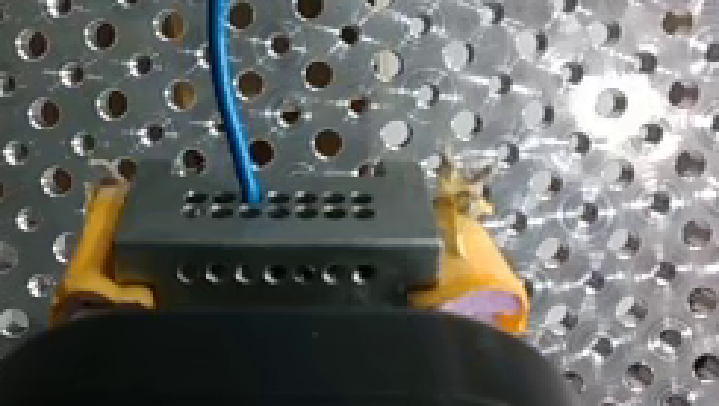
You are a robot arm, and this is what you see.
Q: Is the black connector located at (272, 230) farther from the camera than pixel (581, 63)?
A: No.
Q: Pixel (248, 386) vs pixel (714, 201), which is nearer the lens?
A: Pixel (248, 386).
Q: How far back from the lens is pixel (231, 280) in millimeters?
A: 112 mm.
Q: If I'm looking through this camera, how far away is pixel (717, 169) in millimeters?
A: 263 mm.
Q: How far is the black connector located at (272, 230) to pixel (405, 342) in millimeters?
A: 34 mm.
